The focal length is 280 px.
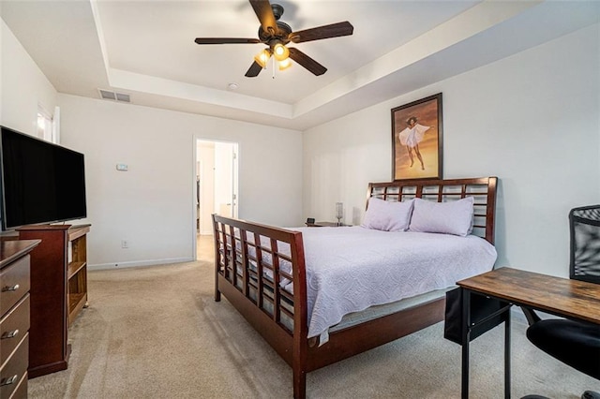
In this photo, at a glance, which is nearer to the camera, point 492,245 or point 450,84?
point 492,245

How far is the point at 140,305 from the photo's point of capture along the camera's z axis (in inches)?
114

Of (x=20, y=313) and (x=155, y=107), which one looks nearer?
(x=20, y=313)

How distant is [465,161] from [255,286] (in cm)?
270

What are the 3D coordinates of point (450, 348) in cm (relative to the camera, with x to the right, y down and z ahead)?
(115, 114, 211)

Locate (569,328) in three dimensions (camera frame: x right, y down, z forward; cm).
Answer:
(131, 62, 134)

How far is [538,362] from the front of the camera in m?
1.93

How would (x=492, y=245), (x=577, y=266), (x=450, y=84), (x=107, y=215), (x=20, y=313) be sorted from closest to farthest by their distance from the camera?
1. (x=20, y=313)
2. (x=577, y=266)
3. (x=492, y=245)
4. (x=450, y=84)
5. (x=107, y=215)

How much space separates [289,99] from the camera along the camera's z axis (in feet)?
15.5

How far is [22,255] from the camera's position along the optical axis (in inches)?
48.6

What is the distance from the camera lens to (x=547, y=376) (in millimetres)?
1789

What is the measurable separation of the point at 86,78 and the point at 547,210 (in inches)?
204

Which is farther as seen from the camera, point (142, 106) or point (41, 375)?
point (142, 106)

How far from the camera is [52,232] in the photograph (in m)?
1.80

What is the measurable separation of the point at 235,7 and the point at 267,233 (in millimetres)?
2022

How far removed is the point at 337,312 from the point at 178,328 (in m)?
1.59

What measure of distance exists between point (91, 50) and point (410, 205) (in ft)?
12.4

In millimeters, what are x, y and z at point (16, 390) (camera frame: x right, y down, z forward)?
(-1203, 809, 1175)

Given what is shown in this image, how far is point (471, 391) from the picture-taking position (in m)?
1.63

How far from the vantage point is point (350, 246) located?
7.11 ft

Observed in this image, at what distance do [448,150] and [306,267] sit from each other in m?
2.62

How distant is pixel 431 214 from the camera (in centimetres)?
304

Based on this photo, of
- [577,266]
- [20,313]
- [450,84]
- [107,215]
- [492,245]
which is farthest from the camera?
[107,215]
